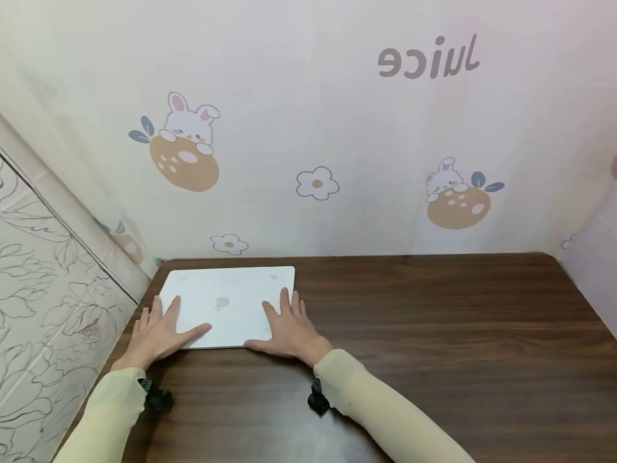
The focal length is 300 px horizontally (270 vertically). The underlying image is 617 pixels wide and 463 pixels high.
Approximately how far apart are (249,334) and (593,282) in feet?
2.401

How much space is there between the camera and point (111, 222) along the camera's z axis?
0.617 meters

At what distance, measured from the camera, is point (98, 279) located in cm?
59.0

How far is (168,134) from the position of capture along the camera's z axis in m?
0.533

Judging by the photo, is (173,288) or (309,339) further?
(173,288)

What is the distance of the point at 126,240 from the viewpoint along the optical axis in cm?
66.4

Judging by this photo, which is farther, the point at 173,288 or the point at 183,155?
the point at 173,288

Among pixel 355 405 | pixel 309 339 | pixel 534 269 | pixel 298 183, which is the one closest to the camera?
pixel 355 405

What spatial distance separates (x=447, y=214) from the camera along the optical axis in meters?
0.650

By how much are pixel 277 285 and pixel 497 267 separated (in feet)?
1.766

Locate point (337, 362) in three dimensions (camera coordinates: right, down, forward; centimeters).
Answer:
(4.6, 22.7, 46.4)

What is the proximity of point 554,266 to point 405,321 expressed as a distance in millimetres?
426

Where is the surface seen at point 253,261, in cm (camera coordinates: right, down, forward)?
(-14.0, 8.8, 79.4)

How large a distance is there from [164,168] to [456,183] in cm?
58.2

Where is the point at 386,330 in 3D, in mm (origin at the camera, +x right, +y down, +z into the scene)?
(159, 225, 598)

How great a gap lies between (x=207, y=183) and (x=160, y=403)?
1.407 feet

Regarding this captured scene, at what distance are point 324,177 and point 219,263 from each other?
15.11 inches

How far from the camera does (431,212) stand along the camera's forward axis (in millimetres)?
652

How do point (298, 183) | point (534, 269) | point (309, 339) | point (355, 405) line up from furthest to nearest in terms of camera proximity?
1. point (534, 269)
2. point (298, 183)
3. point (309, 339)
4. point (355, 405)

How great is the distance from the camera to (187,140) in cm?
53.8

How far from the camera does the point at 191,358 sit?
602 mm

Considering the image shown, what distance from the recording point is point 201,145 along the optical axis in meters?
0.542

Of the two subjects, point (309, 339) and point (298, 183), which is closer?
point (309, 339)
